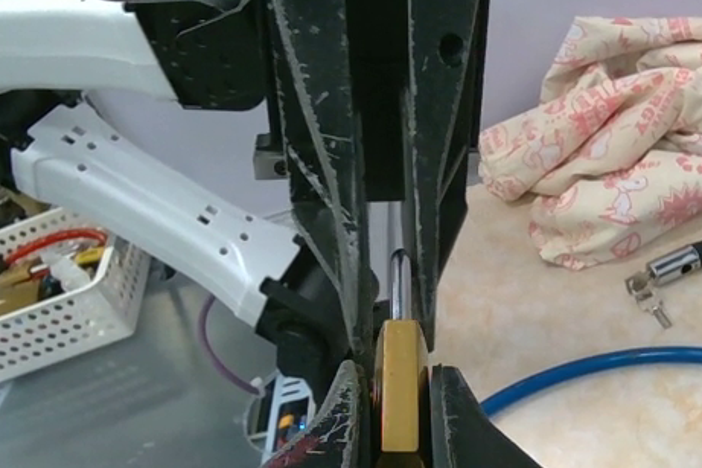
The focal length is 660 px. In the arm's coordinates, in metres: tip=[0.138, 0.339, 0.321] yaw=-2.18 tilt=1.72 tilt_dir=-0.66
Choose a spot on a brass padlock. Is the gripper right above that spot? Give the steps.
Brass padlock: pixel (401, 389)
Spot straight below the gripper: (415, 377)
Error right in the picture ≈ 0.004 m
Error up in the picture ≈ -0.019 m
Picture right, in the arm's axes = (cos(yaw), sin(yaw)) = (cos(-2.18), sin(-2.18)) = (-0.572, -0.820)
Picture up, in the arm's axes = (-sin(yaw), cos(yaw)) = (0.820, -0.572)
Move = error right × picture right + error up × picture up = 0.004 × (-0.572, -0.820) + (-0.019) × (0.820, -0.572) = (-0.018, 0.008) m
New position = tip + move = (0.138, 0.339) + (-0.018, 0.008) = (0.120, 0.347) m
Length of the move = √((-0.018)² + 0.008²) = 0.01970 m
Lined up (within 0.02 m)? 0.01970 < 0.02, so yes
